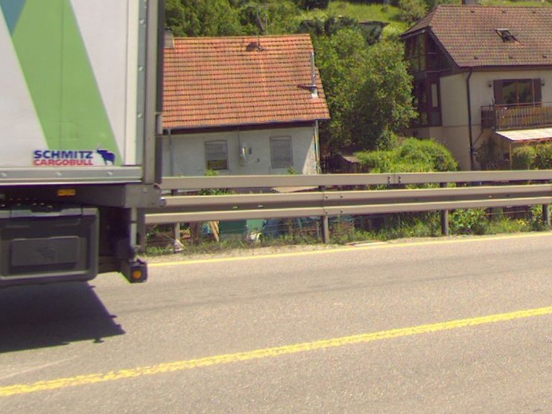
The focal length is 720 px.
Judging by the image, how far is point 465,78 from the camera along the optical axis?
35.5 m

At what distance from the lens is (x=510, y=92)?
41086 millimetres

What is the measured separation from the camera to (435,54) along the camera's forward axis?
38047mm

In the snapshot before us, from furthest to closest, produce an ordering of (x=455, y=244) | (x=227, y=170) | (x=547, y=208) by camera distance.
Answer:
(x=547, y=208), (x=455, y=244), (x=227, y=170)

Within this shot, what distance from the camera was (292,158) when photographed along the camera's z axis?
3549 centimetres

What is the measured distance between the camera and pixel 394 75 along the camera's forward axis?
34.8 m

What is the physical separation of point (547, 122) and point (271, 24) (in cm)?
3291

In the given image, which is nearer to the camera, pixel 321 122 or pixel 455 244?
pixel 455 244

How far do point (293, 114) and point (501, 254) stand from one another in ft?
87.0

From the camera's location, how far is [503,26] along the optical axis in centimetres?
3828

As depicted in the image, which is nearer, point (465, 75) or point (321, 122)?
point (465, 75)

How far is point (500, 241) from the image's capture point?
31.1 ft

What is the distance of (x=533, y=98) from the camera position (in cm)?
3483

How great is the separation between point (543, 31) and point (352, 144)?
13.0 m

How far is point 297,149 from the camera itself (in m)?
35.5

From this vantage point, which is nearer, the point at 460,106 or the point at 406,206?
the point at 406,206

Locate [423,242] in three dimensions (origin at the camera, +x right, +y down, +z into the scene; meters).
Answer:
(1.93, 0.46, 9.39)

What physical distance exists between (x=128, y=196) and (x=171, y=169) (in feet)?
8.96

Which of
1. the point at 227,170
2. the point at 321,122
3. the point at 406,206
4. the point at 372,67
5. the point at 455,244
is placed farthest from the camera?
the point at 321,122

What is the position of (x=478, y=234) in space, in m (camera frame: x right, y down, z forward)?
(2.90, 0.41, 10.18)

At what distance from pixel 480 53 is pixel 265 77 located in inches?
1280

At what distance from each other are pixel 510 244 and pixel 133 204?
742cm

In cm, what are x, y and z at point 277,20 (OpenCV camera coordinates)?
(1, -138, 557)
